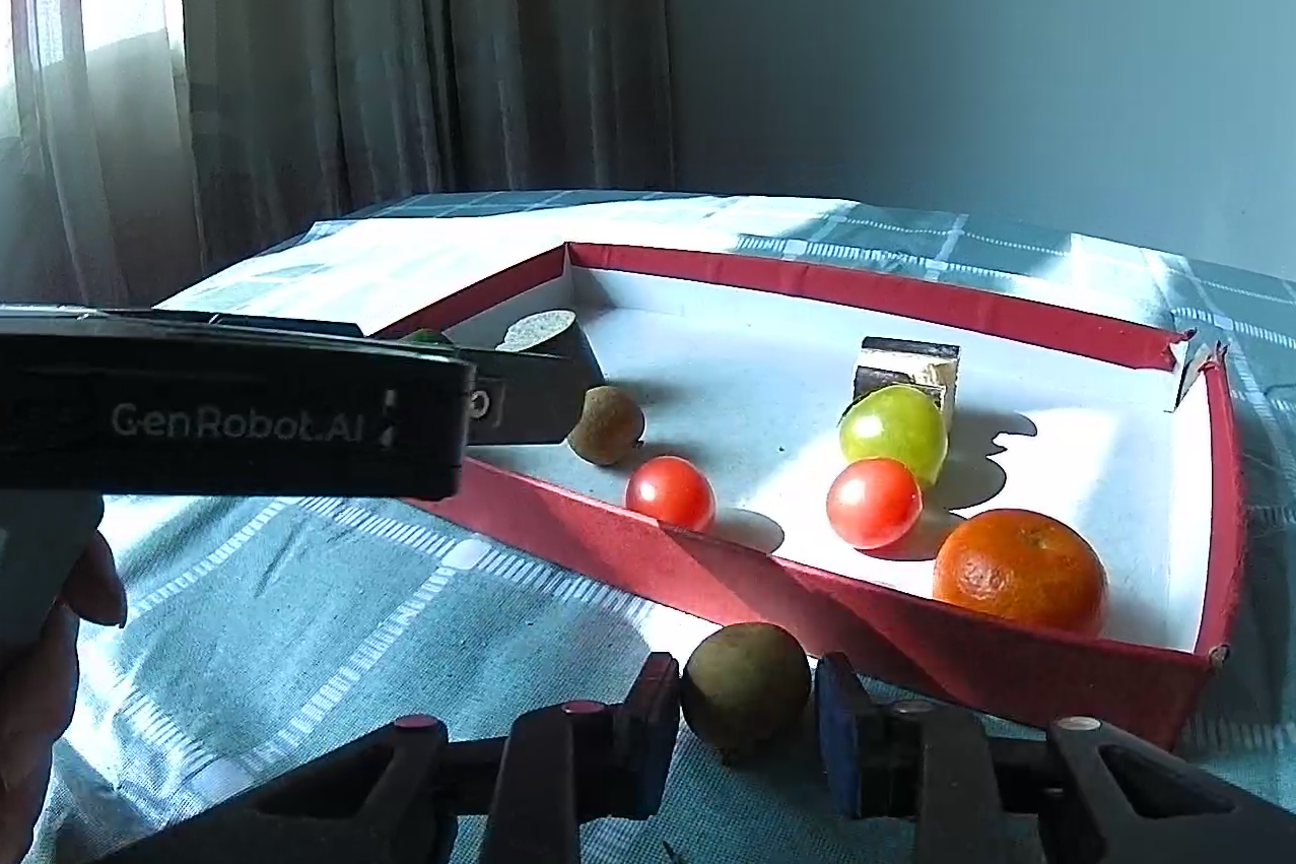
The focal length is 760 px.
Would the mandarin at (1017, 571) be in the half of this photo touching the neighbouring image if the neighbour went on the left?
no
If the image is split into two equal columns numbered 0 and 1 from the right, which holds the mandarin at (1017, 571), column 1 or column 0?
column 0
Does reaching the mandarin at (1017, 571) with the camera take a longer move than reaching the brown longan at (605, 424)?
no
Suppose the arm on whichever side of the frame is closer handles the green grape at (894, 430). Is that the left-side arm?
no
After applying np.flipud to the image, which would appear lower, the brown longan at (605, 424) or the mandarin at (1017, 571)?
the brown longan
